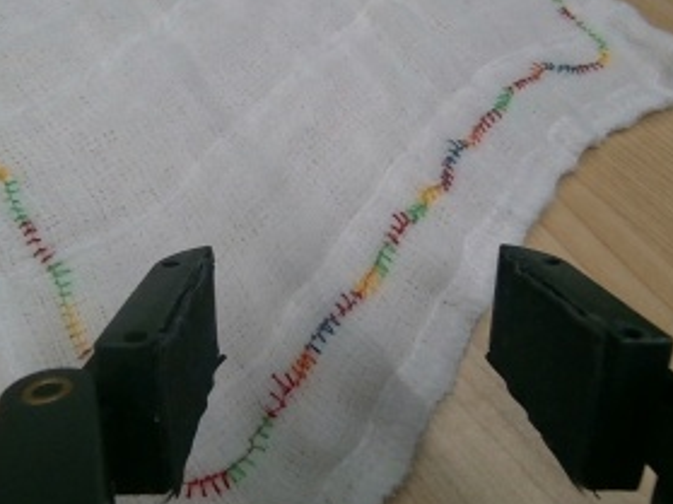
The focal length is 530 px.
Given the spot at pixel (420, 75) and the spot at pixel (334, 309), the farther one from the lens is the spot at pixel (420, 75).
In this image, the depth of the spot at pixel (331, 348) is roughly 133mm.
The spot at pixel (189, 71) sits 164mm from the camera.
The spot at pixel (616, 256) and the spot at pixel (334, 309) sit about 90mm from each other.
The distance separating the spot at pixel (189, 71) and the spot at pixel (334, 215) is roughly 67mm.
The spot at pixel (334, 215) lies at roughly 151mm from the camera.
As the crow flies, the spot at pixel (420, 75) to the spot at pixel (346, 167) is 50mm.
